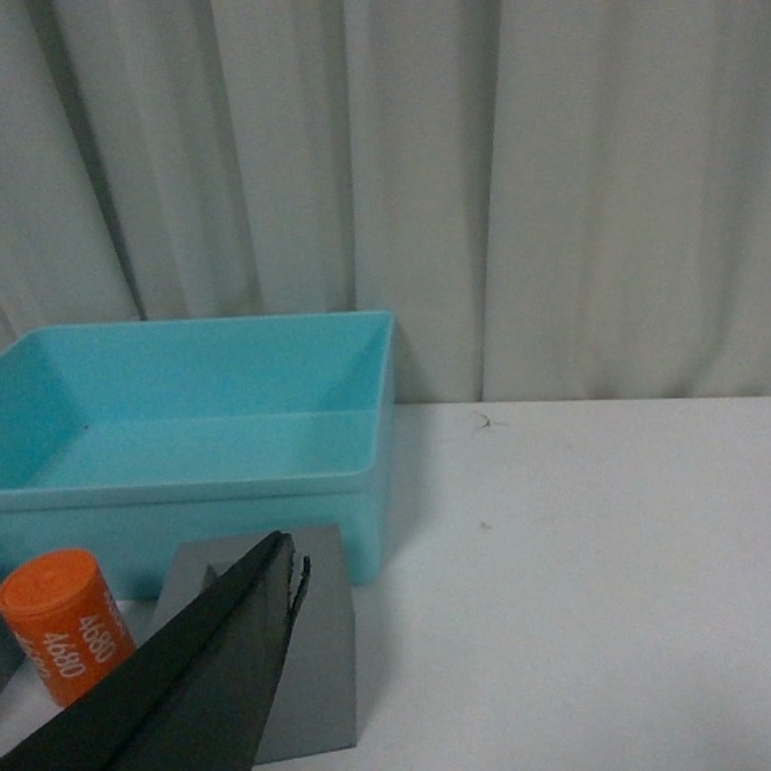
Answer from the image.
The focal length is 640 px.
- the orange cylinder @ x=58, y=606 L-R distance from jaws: 0.215 m left
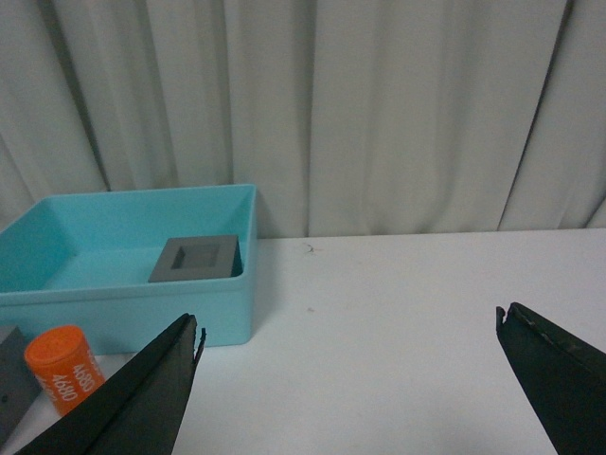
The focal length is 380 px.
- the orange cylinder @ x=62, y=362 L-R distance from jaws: 0.214 m left
